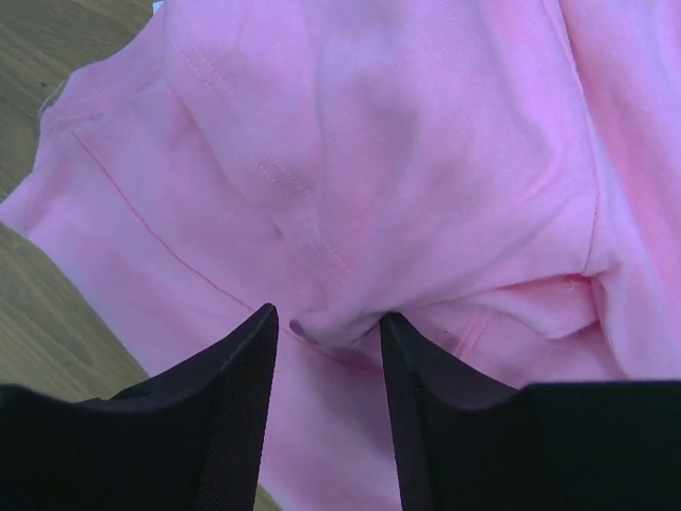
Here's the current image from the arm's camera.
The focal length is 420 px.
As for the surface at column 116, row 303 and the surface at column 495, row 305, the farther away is the surface at column 116, row 303.
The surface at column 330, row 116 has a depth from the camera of 13 cm.
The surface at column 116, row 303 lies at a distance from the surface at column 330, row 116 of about 14 cm.
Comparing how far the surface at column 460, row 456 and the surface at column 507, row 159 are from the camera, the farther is the surface at column 507, row 159.
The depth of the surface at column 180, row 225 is 19 cm.
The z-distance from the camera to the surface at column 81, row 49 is 22 cm.
